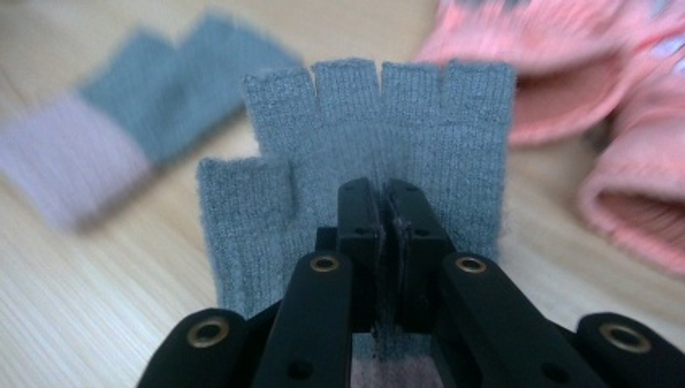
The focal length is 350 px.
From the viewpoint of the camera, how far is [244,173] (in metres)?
0.098

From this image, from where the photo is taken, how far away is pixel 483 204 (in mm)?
101

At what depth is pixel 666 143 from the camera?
4.92 inches

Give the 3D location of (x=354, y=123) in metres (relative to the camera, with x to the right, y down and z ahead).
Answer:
(0.004, -0.021, 0.104)

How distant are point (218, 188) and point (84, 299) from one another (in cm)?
11.3

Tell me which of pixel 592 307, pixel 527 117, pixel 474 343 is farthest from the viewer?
pixel 527 117

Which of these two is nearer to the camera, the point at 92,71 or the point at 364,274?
the point at 364,274

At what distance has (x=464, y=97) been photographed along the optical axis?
0.338 feet

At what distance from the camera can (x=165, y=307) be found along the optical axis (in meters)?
0.154

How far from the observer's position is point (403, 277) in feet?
0.253

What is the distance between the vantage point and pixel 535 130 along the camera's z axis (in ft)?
0.552

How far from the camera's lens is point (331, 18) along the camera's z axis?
0.808 feet

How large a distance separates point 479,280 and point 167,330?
5.41 inches

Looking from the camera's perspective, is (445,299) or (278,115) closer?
(445,299)

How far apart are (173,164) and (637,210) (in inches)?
8.68

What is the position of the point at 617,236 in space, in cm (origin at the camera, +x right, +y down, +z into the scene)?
(12.2, 1.9, 15.4)

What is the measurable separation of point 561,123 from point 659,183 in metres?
0.054

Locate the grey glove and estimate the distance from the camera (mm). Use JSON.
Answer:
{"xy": [362, 162], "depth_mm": 100}
